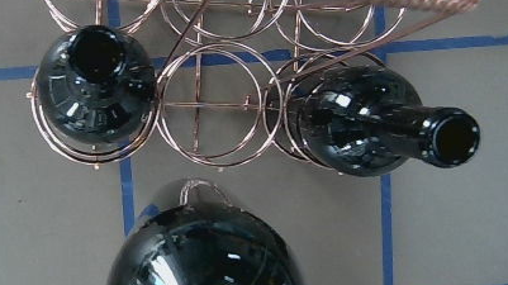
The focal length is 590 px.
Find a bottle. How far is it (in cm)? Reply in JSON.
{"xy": [95, 79], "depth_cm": 25.2}
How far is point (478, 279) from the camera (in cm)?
56.2
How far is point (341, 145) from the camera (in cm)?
36.2
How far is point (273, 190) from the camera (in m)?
0.530
